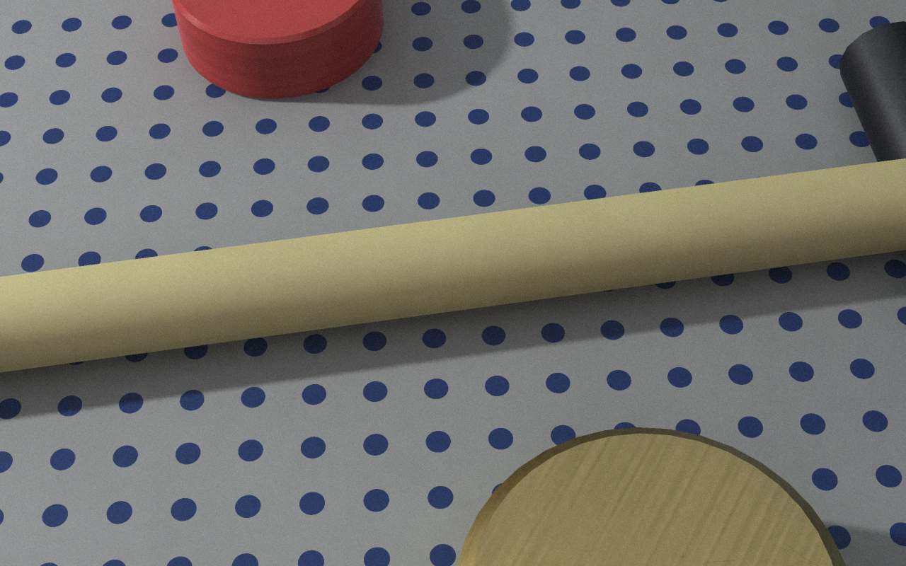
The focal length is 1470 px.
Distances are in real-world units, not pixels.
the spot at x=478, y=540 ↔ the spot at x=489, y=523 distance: 4 millimetres
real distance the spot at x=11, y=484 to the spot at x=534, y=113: 182 millimetres
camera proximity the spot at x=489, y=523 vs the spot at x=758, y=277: The spot at x=489, y=523
